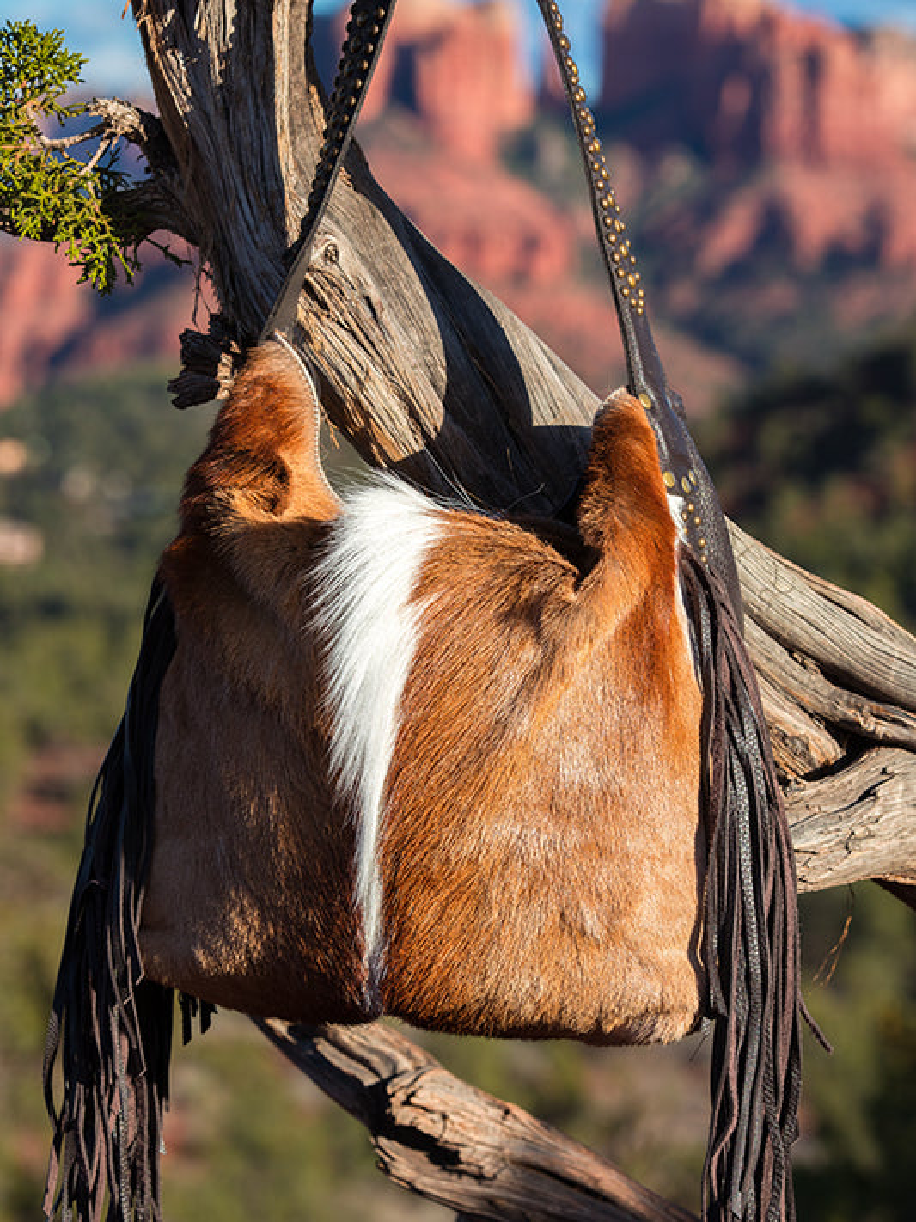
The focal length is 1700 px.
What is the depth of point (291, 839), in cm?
109.2
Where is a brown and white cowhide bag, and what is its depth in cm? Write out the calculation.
Position in the image: (425, 745)
Edge pixels: (244, 368), (585, 1038)
Size in the image = sqrt((585 - 244)^2 + (1038 - 368)^2) = 752 px
True size: about 48.0 cm
Distance = focal length * true size / size in the image = 1700 * 48.0 / 752 = 108.5 cm
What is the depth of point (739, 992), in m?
1.126
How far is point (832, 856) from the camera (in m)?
1.345
